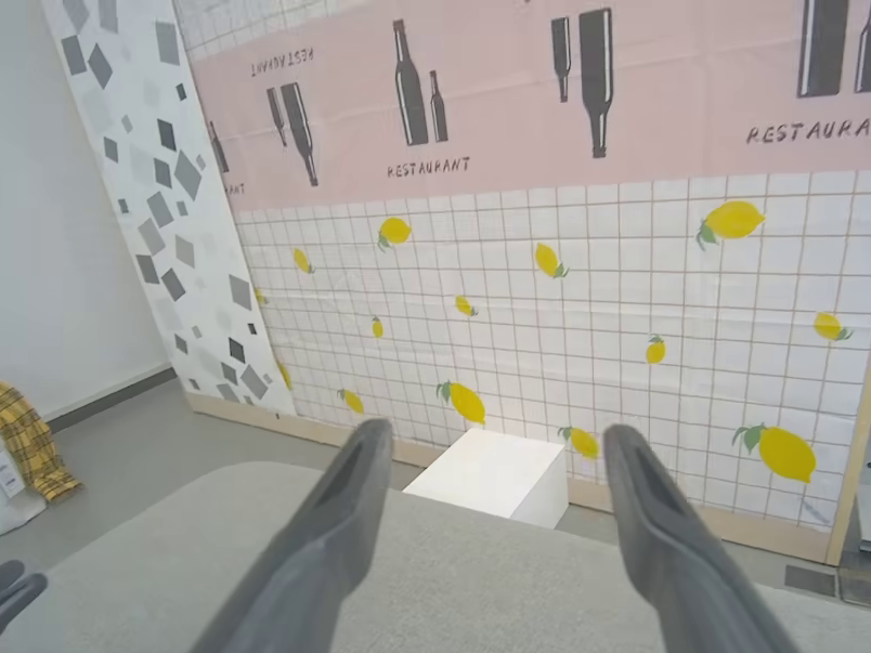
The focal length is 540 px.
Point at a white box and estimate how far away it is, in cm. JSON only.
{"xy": [495, 474], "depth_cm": 96.3}
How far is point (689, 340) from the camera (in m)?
0.814
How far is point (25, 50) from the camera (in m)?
1.538
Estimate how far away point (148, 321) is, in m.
1.977
